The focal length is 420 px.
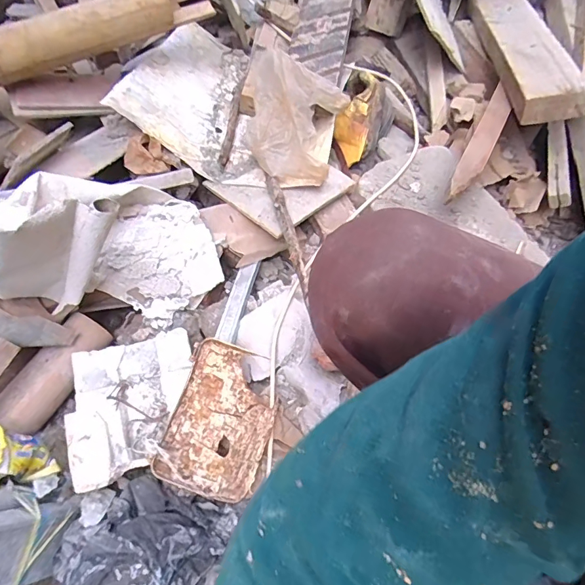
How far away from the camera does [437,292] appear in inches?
10.24

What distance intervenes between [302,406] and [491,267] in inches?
16.21

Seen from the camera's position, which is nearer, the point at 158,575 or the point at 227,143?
the point at 158,575

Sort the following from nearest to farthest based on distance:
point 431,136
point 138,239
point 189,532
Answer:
1. point 189,532
2. point 138,239
3. point 431,136

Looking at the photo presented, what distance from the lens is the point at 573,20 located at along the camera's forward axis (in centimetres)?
81.2

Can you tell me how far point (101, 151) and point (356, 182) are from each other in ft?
1.430

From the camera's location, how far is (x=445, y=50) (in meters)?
0.887

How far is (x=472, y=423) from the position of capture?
145 mm

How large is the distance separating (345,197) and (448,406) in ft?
2.111

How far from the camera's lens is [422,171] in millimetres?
756

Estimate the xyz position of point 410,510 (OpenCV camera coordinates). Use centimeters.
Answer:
(4.3, 8.0, 15.4)

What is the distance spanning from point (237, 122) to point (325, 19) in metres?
0.283

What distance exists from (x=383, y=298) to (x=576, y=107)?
60.6cm

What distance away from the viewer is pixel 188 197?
743mm

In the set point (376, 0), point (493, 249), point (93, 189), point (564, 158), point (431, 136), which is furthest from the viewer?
point (376, 0)

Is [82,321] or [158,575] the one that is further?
[82,321]

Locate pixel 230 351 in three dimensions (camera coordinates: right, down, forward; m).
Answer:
(-0.088, 0.084, 0.595)

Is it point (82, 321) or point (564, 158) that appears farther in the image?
point (564, 158)

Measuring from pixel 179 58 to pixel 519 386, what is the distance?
93.1 centimetres

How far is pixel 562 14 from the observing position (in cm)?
83.5

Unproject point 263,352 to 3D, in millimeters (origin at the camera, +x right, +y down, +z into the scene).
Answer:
(-44, 92, 648)

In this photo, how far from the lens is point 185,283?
668 mm

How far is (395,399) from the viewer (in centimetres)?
17.2
